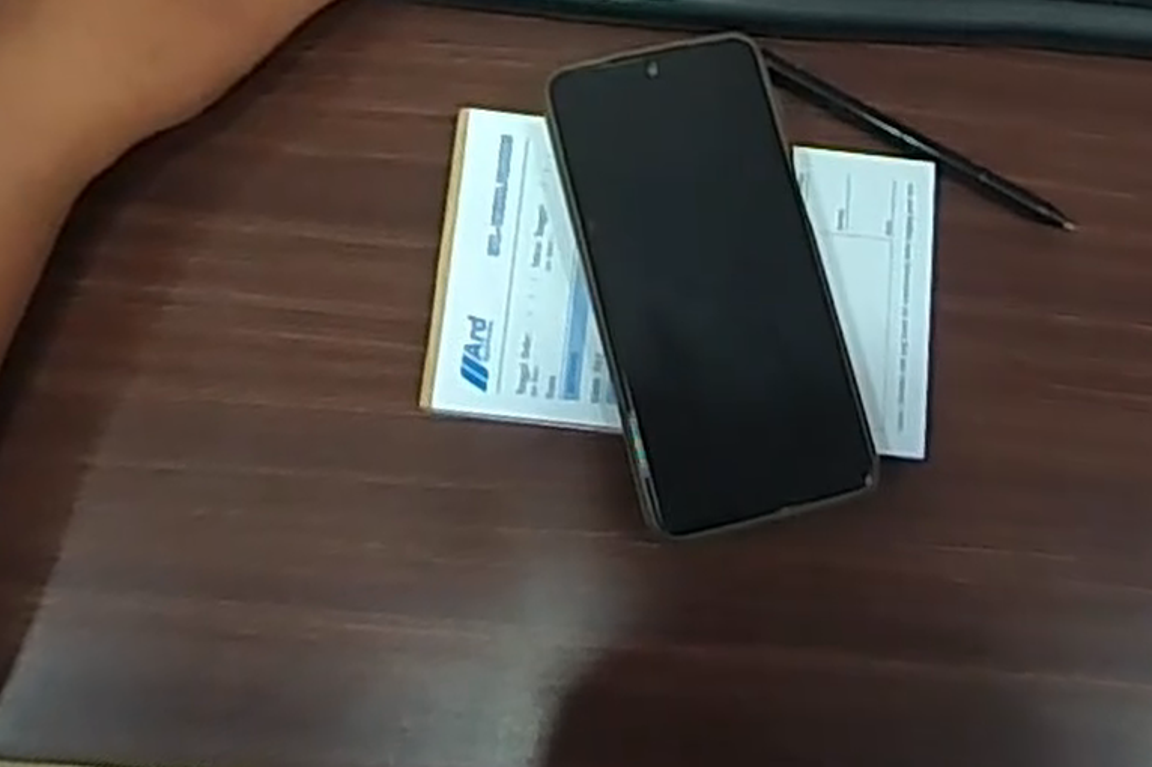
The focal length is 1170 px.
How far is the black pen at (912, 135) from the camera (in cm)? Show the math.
Opposite edges: (765, 62), (1073, 229)
True size across the view ≈ 12.5 cm
Size in pixels = sqrt((1073 - 765)^2 + (229 - 62)^2) = 350 px
Distance from the camera = focal length * true size / size in pixels = 1170 * 12.5 / 350 = 41.8 cm
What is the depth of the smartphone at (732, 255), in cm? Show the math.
Opposite edges: (647, 47), (772, 517)
True size across the view ≈ 16.2 cm
Size in pixels = sqrt((772 - 647)^2 + (517 - 47)^2) = 486 px
Distance from the camera = focal length * true size / size in pixels = 1170 * 16.2 / 486 = 39.0 cm
